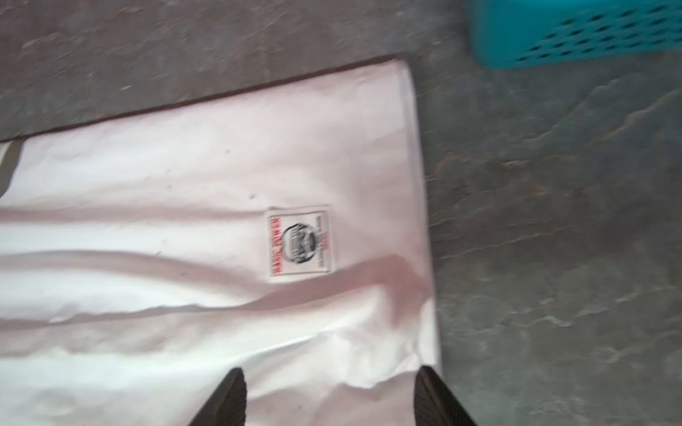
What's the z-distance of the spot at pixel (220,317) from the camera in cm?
Close to 18.7 cm.

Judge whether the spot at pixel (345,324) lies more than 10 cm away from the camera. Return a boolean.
true

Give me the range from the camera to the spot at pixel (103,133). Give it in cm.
Around 21.1 cm.

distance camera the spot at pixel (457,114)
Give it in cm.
19.4 cm from the camera.

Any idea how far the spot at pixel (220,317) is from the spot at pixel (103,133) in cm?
Straight line: 14.4 cm.

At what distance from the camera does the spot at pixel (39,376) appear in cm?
About 19.8 cm from the camera.

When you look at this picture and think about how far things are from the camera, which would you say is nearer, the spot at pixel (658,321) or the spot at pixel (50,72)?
Closer: the spot at pixel (658,321)

